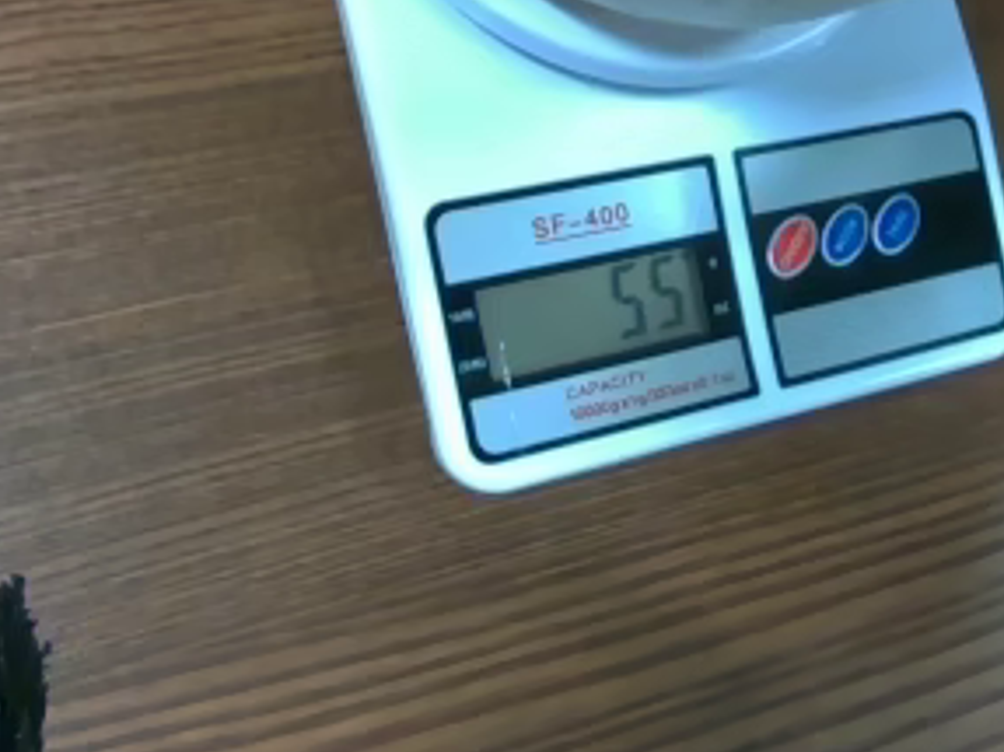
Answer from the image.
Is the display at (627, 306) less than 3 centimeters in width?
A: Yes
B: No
A
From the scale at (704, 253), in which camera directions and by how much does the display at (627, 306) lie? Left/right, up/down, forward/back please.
1.8 centimeters to the left; 1.2 centimeters down; 0.7 centimeters back
